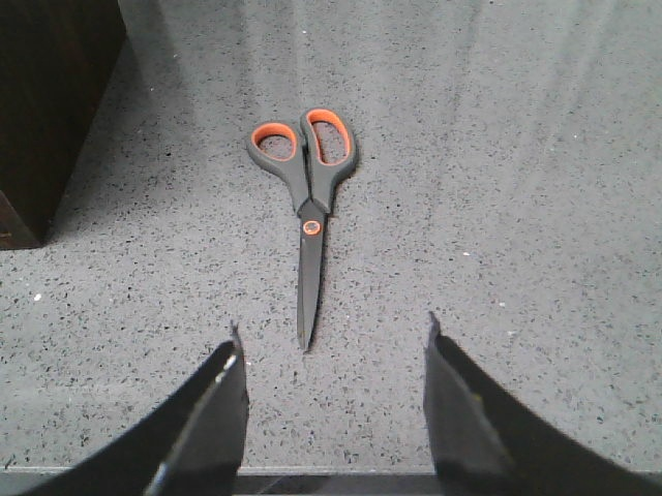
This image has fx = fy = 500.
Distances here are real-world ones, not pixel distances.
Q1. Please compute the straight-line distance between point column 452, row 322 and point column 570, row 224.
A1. Approximately 11.2 centimetres

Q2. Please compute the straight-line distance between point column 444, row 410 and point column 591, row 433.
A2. Approximately 18.7 centimetres

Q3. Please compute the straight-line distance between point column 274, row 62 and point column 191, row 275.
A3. Approximately 22.9 centimetres

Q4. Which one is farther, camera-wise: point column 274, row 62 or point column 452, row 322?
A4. Point column 274, row 62

